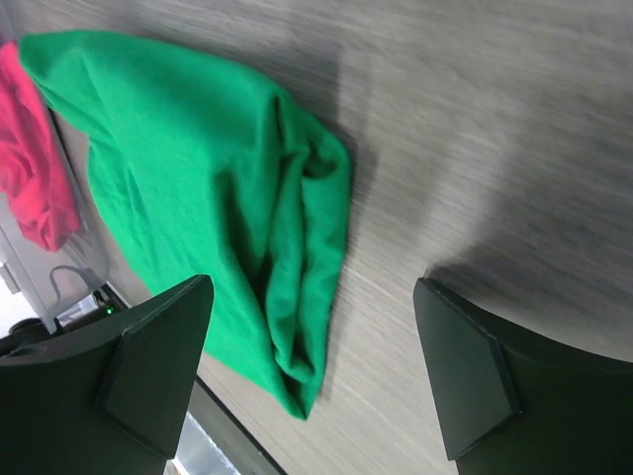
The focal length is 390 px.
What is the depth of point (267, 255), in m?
0.174
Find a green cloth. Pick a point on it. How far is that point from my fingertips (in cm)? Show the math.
Where the fingertips would meet: pixel (310, 283), depth ≈ 14.9 cm
Green cloth: pixel (219, 180), depth ≈ 14.9 cm
Ahead = object depth - fingertip depth = 14.9 - 14.9 = 0.0 cm
Right of the fingertips ≈ -3.5 cm
Down from the fingertips ≈ -4.0 cm
Distance = √(ahead² + right² + down²) = √(0.0² + (-3.5)² + (-4.0)²) = 5.3 cm
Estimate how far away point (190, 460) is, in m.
0.671
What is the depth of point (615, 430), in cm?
5.3
